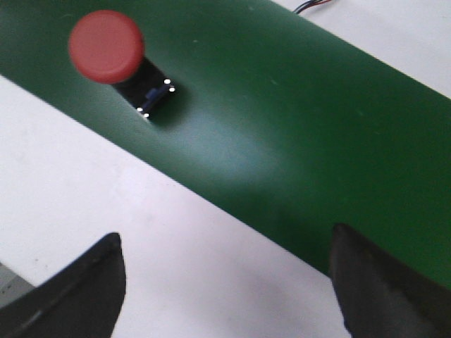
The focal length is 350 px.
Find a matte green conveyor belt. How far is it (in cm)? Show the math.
Position in the image: (297, 132)
Edge pixels: (199, 193), (297, 16)
Size in pixels = √((297 − 199)² + (193 − 16)²) = 202 px
Real size ≈ 14.5 cm
Distance from the camera = focal length × real size / size in pixels = 350 × 14.5 / 202 = 25.1 cm
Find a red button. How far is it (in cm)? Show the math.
Position in the image: (106, 40)
Edge pixels: (72, 29), (140, 63)
Size in pixels = √((140 − 72)² + (63 − 29)²) = 76 px
Real size ≈ 3.2 cm
Distance from the camera = focal length × real size / size in pixels = 350 × 3.2 / 76 = 14.7 cm
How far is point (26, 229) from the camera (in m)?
0.314
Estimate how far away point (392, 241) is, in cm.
23.7
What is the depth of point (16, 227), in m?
0.315
